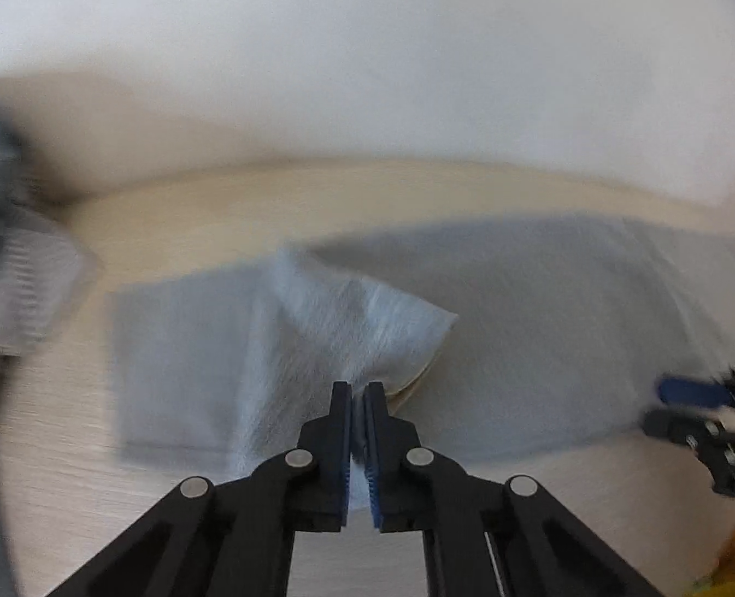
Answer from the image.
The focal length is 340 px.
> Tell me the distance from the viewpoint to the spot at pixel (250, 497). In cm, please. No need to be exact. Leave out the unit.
6
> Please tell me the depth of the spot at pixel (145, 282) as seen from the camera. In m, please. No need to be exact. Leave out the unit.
0.18
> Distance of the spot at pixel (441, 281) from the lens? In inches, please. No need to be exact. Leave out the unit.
8
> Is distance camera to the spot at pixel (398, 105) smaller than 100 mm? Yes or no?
no
